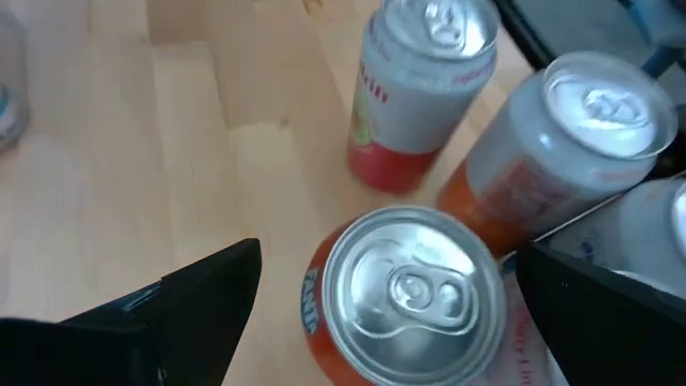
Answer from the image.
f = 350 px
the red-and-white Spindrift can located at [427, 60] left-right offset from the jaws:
Right 2.4 cm
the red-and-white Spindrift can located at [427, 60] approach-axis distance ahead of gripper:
6.3 cm
